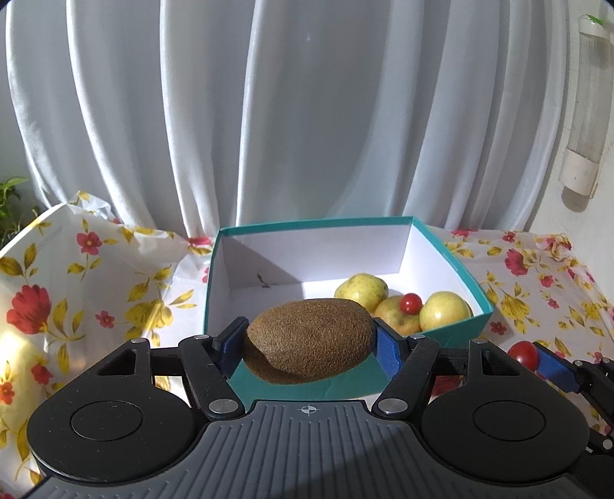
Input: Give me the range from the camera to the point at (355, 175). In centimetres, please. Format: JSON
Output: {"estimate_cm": 52.3}
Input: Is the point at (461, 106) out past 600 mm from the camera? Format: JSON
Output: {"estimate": false}
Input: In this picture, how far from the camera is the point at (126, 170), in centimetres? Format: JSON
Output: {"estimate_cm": 42.2}
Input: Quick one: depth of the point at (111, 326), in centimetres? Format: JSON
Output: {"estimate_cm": 32.9}
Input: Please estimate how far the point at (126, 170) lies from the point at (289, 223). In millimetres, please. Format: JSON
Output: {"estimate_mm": 320}
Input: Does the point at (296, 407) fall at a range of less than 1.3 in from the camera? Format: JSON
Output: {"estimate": false}
